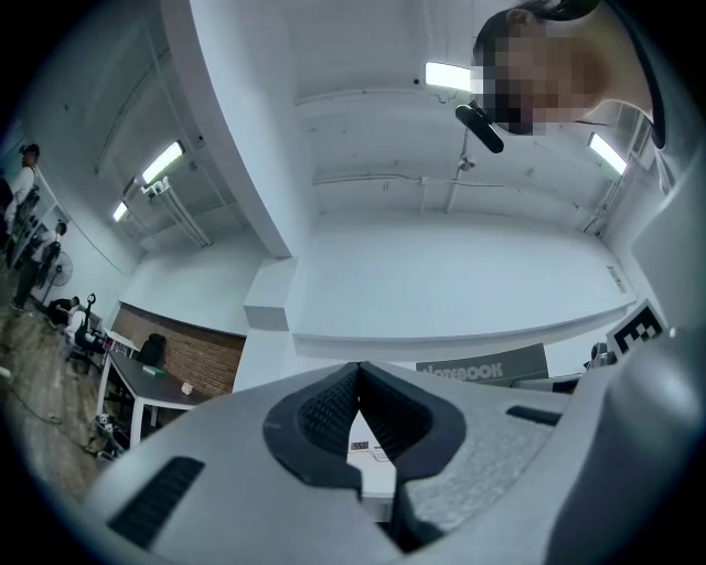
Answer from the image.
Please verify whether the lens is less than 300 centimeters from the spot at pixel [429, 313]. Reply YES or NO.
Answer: YES
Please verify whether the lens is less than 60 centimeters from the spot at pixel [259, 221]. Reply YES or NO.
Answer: NO
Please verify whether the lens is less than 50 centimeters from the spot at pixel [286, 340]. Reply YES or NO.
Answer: NO
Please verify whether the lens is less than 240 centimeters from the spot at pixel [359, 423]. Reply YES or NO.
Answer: YES
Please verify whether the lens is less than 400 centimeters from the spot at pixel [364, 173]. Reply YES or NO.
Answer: YES
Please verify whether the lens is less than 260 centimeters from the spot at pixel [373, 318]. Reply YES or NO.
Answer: YES
